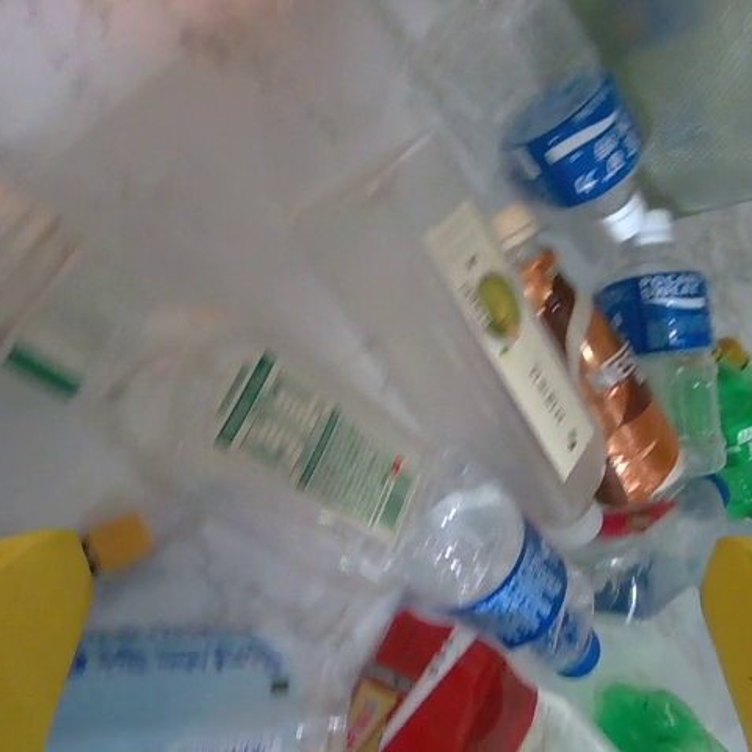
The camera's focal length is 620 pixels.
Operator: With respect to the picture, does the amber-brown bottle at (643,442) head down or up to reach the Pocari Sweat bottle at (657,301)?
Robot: Up.
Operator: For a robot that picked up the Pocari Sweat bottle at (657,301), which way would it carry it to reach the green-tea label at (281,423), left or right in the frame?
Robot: Left.
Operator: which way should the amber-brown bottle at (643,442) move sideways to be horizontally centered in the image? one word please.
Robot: Left.
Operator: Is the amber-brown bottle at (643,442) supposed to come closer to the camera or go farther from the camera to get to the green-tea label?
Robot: Closer.
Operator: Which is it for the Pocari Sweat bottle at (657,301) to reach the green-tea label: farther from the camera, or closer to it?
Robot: Closer.
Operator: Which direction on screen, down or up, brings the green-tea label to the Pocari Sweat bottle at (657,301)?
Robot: Up.
